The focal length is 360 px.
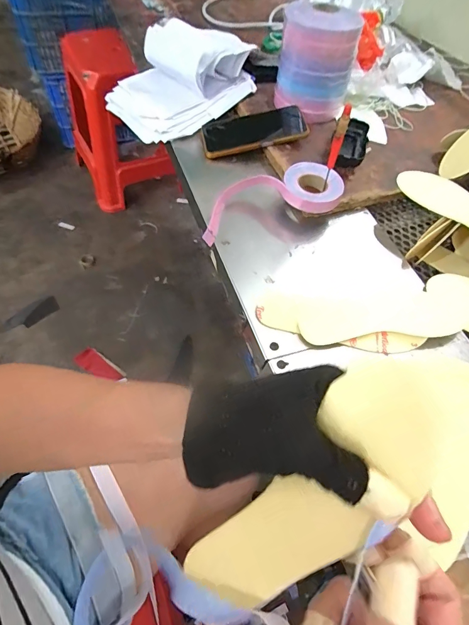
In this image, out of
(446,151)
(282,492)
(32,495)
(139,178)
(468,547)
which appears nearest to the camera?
(282,492)

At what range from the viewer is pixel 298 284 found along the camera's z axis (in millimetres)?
448

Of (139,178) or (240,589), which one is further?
(139,178)

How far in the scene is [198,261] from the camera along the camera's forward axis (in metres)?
1.33

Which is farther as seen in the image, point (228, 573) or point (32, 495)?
point (32, 495)

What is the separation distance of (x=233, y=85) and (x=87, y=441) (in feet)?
2.04

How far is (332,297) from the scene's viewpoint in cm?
44.0

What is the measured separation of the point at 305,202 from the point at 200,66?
0.980 ft

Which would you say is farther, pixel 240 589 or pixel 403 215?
pixel 403 215

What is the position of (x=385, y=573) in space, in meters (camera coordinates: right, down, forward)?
(0.072, 0.124, 0.173)

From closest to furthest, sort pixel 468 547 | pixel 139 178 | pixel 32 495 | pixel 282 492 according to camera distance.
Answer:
pixel 282 492, pixel 468 547, pixel 32 495, pixel 139 178

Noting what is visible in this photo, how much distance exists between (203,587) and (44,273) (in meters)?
1.31

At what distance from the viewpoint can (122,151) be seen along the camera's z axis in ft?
5.79

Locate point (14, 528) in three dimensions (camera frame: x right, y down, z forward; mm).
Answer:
(-218, 214, 360)

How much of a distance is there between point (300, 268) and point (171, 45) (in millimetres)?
472

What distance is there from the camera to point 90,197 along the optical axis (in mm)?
1472

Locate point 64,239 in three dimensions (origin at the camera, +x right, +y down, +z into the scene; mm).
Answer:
(-642, -277, 1372)

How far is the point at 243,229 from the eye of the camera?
489 millimetres

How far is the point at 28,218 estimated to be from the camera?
1394mm

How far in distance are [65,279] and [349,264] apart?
3.587 feet

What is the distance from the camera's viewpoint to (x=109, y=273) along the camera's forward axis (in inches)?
50.85

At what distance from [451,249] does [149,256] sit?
1.03 meters

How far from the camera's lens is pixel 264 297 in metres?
0.43
